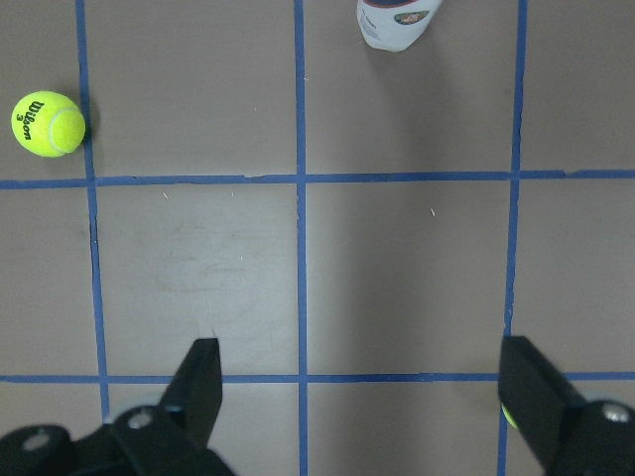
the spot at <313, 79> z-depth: 51.1 centimetres
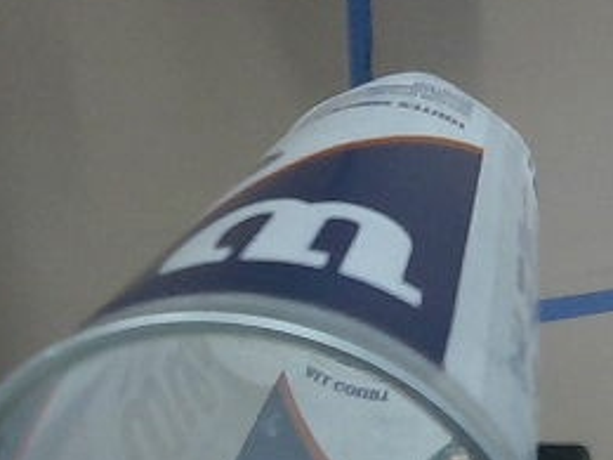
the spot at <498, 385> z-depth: 15.6 centimetres
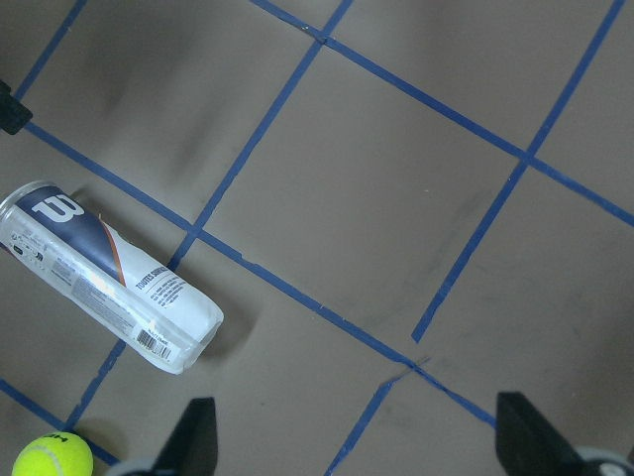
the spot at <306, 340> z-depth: 45.7 centimetres
